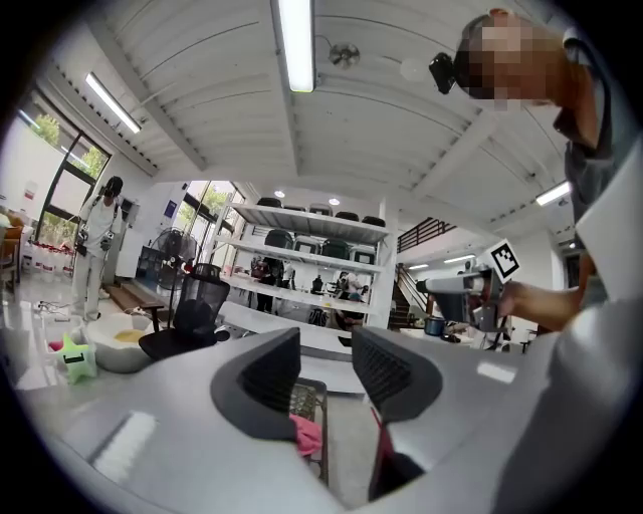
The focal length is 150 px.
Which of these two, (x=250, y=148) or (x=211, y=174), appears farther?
(x=211, y=174)

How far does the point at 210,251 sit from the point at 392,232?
2015 millimetres

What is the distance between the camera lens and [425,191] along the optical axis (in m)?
1.948

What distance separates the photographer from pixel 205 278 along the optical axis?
123.5 cm

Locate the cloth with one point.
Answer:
(306, 435)

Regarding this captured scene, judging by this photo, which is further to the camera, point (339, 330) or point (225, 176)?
point (225, 176)

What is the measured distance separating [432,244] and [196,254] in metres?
8.665

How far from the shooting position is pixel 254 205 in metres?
1.558

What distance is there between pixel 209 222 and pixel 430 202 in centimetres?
727.4

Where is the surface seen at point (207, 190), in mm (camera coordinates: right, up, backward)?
(-4476, 2488, -4702)

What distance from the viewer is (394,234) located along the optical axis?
1554 millimetres

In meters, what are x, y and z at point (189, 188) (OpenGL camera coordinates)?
(-4.475, 2.221, -3.795)

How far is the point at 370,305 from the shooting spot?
6.313 ft

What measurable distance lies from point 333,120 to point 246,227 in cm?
185.4

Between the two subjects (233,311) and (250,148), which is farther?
(250,148)

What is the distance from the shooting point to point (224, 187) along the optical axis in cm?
568.3

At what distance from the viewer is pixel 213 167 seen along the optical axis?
7.408ft

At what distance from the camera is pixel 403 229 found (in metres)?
5.974
